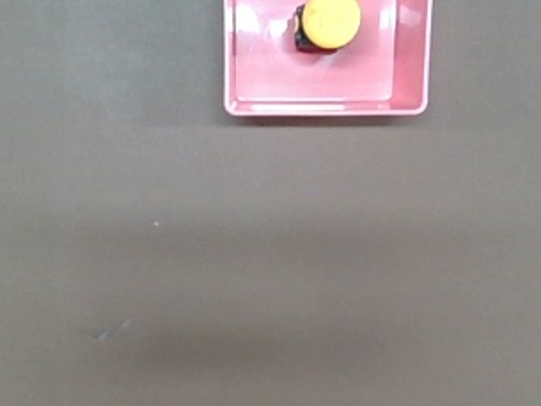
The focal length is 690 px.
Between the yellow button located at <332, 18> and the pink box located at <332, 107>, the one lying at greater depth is the pink box.
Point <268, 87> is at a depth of 22.2 inches.
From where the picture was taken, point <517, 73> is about 22.8 inches away.
